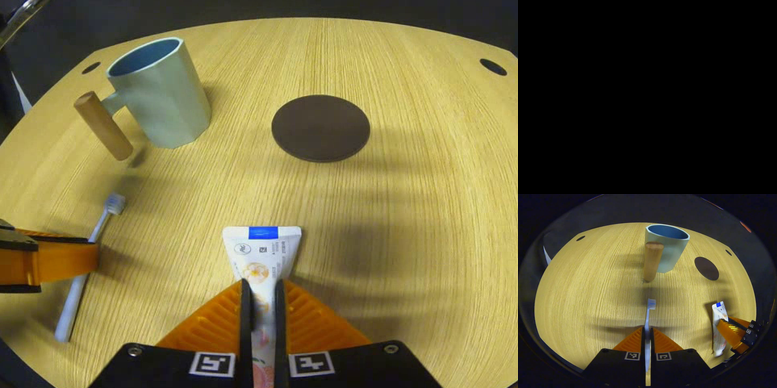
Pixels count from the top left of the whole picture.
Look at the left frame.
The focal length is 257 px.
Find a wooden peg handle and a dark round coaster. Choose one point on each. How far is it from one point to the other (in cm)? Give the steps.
Wooden peg handle: pixel (103, 125), depth ≈ 21.3 cm
Dark round coaster: pixel (321, 128), depth ≈ 27.1 cm
Offset in the image plane ≈ 21.8 cm
Depth offset = 27.1 - 21.3 = 5.8 cm
Straight-line distance = √(offset in the image plane² + depth offset²) = √(21.8² + 5.8²) = 22.6 cm
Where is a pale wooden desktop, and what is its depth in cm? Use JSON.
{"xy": [426, 200], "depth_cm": 20.5}
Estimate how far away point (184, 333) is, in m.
0.081
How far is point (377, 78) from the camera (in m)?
0.316
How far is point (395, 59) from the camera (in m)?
0.339
